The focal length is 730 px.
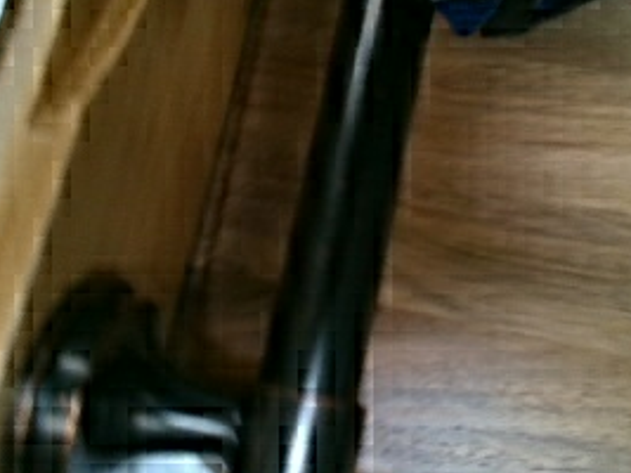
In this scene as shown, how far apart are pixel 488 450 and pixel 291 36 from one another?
14.2 centimetres

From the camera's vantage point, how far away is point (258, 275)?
224 millimetres

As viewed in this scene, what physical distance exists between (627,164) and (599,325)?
0.165 ft

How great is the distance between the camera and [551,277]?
0.22 m

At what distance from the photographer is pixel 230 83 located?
233 millimetres

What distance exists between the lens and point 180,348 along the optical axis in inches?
8.76

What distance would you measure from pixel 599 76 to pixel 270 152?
0.11 m

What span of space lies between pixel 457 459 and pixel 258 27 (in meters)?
0.15

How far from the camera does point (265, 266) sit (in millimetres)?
225

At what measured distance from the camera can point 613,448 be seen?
207 mm

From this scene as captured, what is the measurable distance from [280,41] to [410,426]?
0.420 feet

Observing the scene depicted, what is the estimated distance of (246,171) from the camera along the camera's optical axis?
0.23 m

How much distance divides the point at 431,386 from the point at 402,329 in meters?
0.02

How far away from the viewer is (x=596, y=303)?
21.5 cm

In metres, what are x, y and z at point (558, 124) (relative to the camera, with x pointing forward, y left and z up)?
(0.225, -0.076, 0.035)

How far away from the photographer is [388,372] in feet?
0.71

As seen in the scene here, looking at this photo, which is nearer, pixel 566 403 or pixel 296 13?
pixel 566 403

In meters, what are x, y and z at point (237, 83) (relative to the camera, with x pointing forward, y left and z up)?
(0.237, 0.025, 0.050)

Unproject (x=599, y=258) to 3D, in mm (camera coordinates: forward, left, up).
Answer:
(217, -85, -7)
